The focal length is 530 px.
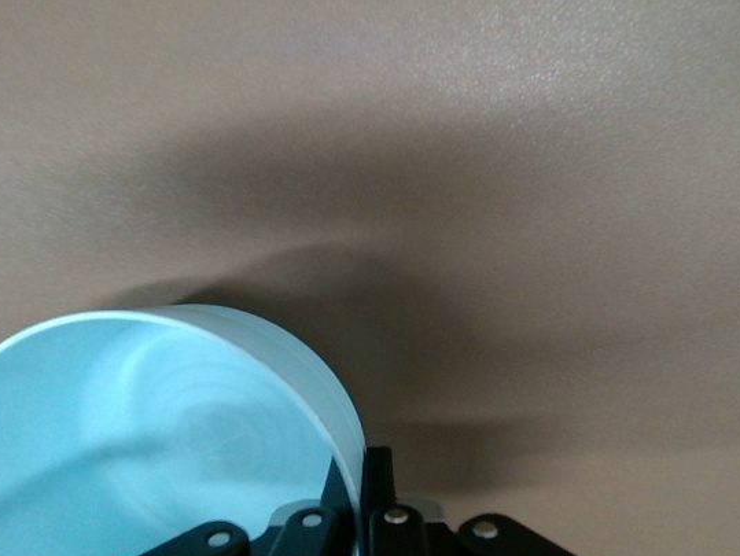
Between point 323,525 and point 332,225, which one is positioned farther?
point 332,225

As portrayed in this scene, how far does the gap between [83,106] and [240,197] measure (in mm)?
50

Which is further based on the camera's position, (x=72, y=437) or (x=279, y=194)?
(x=72, y=437)

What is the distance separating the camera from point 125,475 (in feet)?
0.618

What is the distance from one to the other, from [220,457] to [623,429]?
0.133 metres

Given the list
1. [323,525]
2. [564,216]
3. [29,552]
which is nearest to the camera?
[323,525]

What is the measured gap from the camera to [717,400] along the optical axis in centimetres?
14.9

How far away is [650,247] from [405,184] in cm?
6.9

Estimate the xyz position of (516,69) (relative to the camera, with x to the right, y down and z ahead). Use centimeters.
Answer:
(3.7, -5.3, 13.3)

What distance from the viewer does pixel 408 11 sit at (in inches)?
5.25

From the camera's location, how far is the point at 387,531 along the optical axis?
0.367 feet

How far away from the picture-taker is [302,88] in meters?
0.142

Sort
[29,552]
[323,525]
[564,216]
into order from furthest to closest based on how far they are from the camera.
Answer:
[29,552] > [564,216] > [323,525]

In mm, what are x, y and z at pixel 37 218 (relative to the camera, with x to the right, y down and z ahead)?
(-98, -17, 162)

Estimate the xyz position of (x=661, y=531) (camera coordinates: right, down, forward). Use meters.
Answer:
(0.093, 0.081, 0.162)

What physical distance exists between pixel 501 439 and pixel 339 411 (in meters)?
0.054

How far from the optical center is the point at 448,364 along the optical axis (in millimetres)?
159

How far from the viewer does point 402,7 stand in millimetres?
133

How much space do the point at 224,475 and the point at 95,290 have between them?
0.076 meters

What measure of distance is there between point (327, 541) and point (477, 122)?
107 mm

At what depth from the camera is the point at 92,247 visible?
0.534 ft

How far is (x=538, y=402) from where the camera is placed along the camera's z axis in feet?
0.516
